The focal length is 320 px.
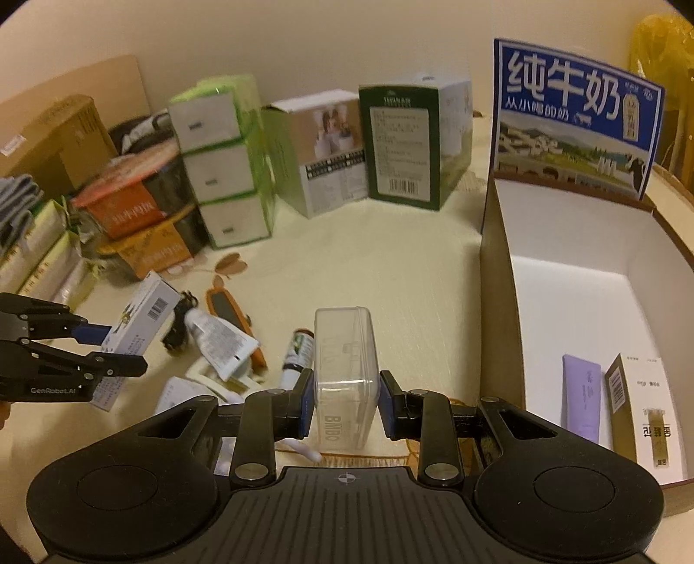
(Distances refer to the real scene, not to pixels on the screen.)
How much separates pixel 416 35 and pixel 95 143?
1009 mm

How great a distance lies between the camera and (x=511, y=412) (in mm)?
78

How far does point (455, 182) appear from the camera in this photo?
550 millimetres

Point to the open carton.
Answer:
(498, 278)

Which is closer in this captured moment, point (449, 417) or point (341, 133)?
point (449, 417)

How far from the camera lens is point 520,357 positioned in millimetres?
147

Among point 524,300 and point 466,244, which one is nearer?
point 524,300

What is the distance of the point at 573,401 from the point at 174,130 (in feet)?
1.79

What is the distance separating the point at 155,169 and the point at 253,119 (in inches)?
6.91

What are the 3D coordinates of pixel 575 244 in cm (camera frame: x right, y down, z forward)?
(30.0, -7.5, 34.3)

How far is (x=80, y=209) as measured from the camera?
0.34 meters

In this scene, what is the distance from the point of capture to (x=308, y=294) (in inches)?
15.09

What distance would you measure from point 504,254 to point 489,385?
99 millimetres

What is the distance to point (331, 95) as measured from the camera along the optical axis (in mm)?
451

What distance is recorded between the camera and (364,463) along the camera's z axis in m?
0.23

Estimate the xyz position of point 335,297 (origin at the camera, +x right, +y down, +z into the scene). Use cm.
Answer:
(-1.2, -0.4, 37.4)

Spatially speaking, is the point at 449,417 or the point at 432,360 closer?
the point at 449,417

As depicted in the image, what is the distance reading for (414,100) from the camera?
0.39 m
